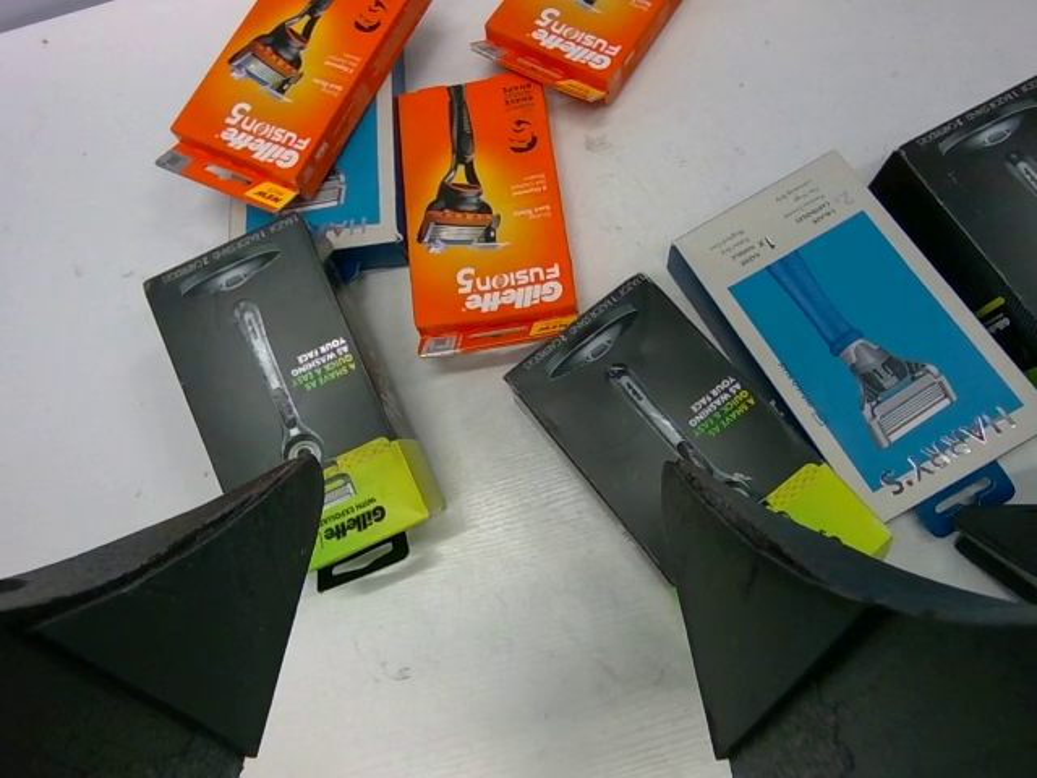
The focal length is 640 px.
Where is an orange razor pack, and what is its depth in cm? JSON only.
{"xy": [580, 47], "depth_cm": 42.0}
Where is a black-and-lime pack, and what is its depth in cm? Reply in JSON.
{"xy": [282, 381], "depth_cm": 33.5}
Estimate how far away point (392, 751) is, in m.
0.35
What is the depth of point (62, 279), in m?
0.45
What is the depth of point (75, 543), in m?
0.40
